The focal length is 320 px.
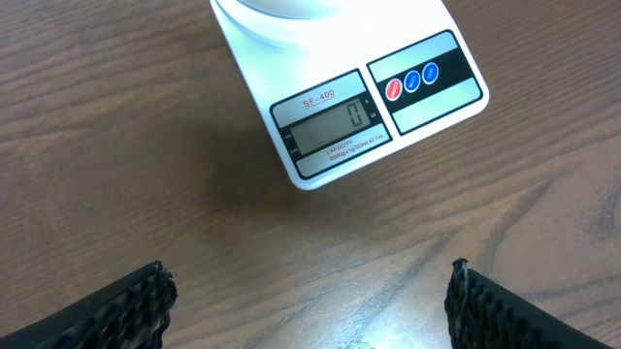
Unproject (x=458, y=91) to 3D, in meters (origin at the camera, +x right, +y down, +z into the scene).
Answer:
(0.100, -0.058, 0.217)

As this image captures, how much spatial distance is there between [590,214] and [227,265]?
0.829ft

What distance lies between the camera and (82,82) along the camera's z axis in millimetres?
237

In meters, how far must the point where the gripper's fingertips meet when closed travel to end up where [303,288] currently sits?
0.121

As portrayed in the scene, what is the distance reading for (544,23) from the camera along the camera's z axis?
245 mm

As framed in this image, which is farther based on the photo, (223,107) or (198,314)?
(223,107)

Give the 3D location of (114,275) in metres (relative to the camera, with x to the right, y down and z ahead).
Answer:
(-0.133, 0.068, 0.210)

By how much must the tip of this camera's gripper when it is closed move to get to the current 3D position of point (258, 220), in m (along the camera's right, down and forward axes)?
(-0.037, -0.002, 0.122)

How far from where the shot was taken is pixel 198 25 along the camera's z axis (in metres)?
0.245

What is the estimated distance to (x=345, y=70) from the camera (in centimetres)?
21.5

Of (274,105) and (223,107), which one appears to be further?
(223,107)

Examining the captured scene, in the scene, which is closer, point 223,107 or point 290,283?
point 290,283

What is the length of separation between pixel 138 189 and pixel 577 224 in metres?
0.308

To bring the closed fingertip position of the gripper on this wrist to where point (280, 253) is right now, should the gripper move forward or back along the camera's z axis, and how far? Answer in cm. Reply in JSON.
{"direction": "forward", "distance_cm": 11.8}

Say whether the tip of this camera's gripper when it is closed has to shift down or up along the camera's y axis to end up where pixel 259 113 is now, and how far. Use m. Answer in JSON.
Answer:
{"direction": "up", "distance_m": 0.075}

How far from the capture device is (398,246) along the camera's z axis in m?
0.213

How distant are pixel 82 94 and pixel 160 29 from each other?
0.251 ft

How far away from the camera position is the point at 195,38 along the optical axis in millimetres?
243

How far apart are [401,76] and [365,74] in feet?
0.082

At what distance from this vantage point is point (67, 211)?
218mm

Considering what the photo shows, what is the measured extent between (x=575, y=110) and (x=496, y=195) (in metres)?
0.092

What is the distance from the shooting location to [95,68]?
23.9 cm

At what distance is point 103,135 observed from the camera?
229 millimetres

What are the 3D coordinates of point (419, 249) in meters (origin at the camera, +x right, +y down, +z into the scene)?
(0.072, 0.051, 0.213)

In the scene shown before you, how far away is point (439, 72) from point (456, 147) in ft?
0.180
